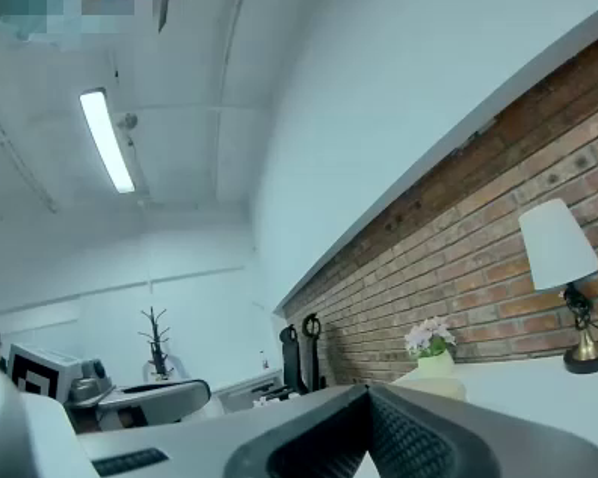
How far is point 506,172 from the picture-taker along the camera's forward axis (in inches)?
18.44

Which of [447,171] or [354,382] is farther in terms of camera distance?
[354,382]

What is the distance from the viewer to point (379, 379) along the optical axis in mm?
1096

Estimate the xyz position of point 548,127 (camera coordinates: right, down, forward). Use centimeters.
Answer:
(59.6, -32.9, 34.0)

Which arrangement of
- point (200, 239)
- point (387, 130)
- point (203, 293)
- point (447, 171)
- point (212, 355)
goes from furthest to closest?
point (200, 239), point (203, 293), point (212, 355), point (387, 130), point (447, 171)

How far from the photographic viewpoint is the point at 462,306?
0.613m

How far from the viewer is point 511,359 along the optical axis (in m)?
0.426

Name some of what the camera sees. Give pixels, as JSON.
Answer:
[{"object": "table", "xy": [588, 409]}]

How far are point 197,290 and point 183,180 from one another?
58.18 inches

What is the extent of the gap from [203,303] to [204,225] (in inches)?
46.26

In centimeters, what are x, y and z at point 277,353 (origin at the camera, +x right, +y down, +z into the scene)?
(-35.1, 151.5, 287.6)

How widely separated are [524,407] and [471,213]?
569 mm

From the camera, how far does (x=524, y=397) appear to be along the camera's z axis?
0.801ft

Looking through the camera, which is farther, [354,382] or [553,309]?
[354,382]

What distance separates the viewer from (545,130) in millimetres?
349

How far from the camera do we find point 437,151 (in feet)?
1.968

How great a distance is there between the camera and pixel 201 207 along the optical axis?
3.662 meters

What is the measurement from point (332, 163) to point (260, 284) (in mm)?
2475
